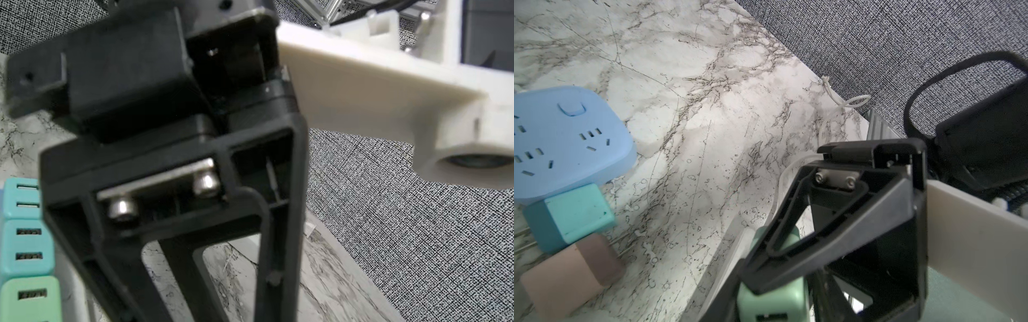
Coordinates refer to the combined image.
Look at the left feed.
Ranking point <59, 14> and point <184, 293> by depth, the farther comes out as point <59, 14>.
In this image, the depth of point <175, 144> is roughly 6.4cm.
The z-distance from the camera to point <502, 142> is 7.9cm.
